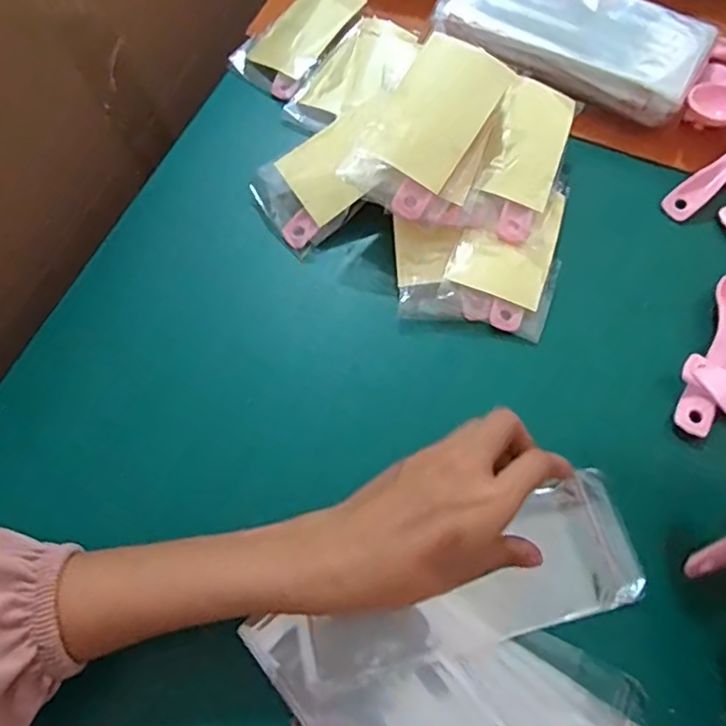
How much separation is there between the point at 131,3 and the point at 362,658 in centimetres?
46.7

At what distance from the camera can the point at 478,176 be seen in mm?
370

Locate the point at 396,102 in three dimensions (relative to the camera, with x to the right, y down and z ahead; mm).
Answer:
(21, -164, 364)

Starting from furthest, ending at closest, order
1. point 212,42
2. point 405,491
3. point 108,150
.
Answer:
1. point 212,42
2. point 108,150
3. point 405,491

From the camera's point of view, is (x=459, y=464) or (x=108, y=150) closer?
(x=459, y=464)

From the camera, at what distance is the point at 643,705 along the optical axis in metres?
0.299

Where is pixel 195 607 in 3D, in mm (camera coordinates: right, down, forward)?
(-76, 110, 270)

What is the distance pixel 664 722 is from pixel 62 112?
51.1 centimetres

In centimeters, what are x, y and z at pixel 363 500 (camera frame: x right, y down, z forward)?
(0.0, 6.6, 28.9)

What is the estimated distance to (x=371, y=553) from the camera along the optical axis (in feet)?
0.887

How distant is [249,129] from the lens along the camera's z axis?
1.431 feet

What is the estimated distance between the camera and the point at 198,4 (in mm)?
480

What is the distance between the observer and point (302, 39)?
1.483 feet

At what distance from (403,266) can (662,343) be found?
0.546ft

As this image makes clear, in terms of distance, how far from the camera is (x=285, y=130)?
0.440 meters

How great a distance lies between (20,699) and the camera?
10.10 inches

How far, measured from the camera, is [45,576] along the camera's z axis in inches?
10.68

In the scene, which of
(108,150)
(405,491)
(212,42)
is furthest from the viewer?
(212,42)

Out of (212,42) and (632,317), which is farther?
(212,42)

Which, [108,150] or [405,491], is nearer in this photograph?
[405,491]

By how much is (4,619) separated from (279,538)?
11.9cm

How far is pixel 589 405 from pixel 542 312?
64 millimetres

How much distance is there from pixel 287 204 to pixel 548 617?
296 millimetres
